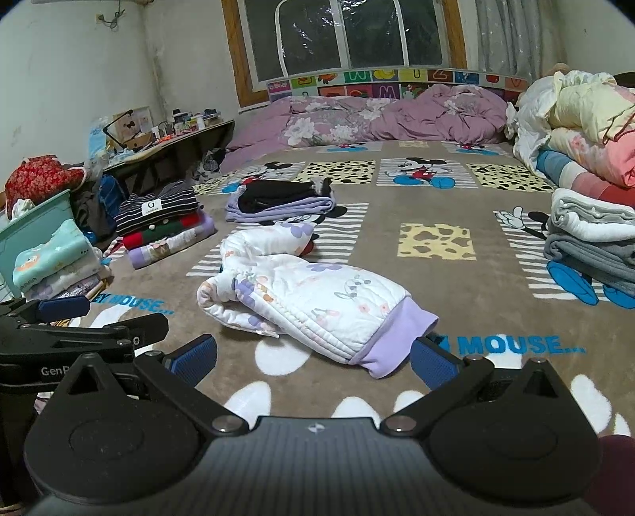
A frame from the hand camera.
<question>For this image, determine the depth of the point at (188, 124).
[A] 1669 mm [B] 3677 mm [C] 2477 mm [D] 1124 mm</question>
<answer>A</answer>
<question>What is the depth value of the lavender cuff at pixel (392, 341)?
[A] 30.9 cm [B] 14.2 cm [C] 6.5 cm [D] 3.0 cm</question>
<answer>A</answer>
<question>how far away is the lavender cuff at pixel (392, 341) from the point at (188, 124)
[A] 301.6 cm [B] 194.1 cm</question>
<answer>B</answer>
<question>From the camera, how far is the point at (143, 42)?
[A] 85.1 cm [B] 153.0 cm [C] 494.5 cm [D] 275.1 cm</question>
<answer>B</answer>
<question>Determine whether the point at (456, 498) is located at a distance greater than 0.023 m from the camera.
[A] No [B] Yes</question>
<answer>B</answer>
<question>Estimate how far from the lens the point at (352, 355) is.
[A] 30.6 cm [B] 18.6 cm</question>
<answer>A</answer>
